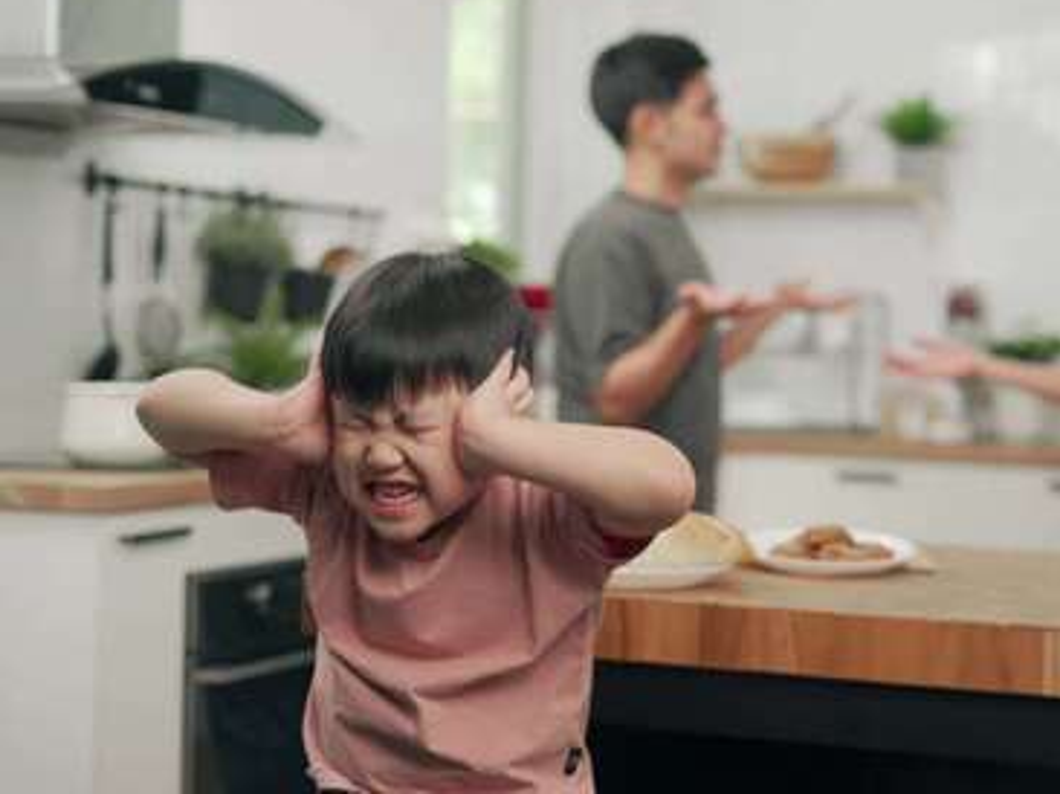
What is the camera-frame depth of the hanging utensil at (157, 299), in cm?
351.8
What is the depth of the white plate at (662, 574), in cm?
203.3
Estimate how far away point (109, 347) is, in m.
3.413
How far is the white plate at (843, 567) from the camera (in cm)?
222.3
